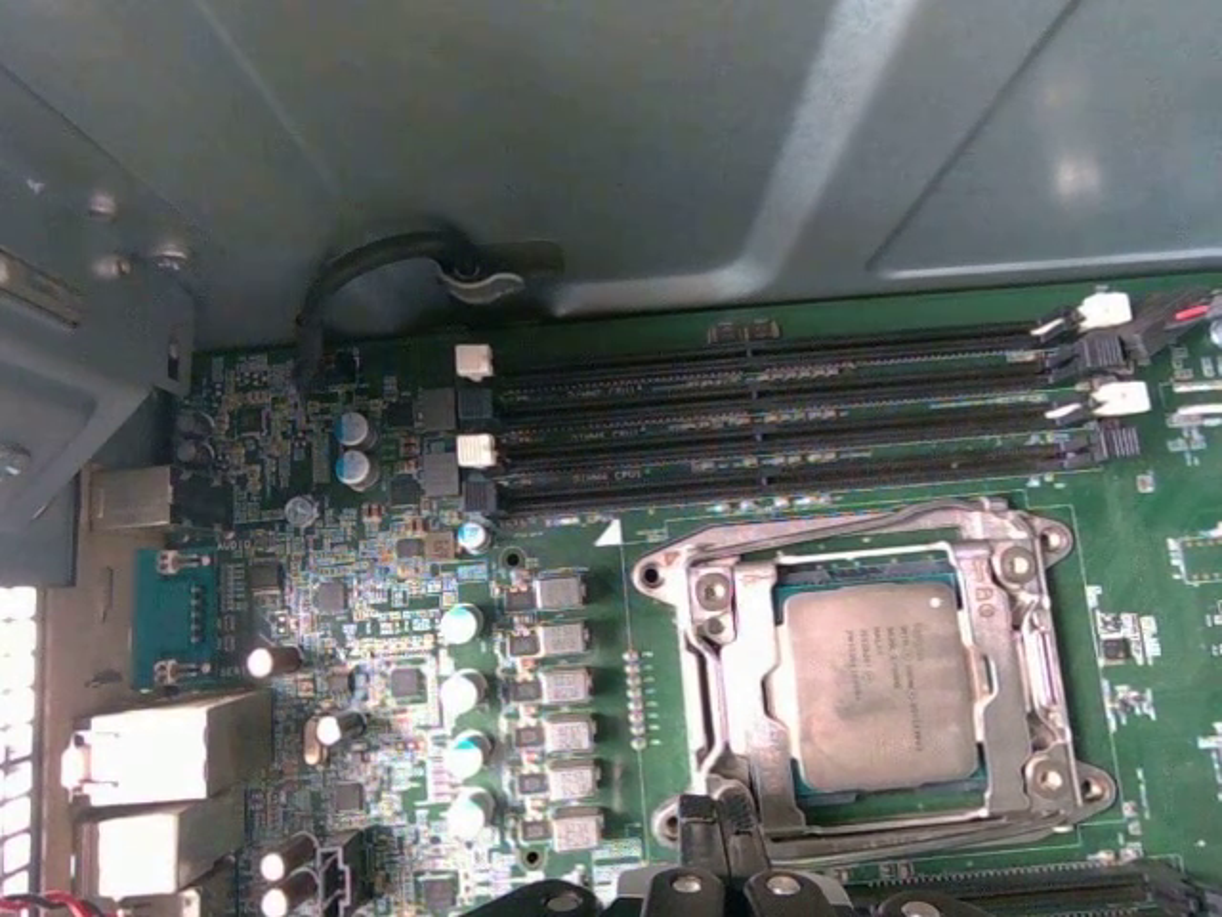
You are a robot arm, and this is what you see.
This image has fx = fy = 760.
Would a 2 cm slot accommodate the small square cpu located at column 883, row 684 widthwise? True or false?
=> false
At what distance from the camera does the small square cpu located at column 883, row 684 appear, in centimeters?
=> Somewhere near 16.4 cm.
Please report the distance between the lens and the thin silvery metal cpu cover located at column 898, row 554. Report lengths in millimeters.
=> Close to 173 mm.
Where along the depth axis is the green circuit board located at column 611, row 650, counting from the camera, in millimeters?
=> The camera is 174 mm from the green circuit board located at column 611, row 650.
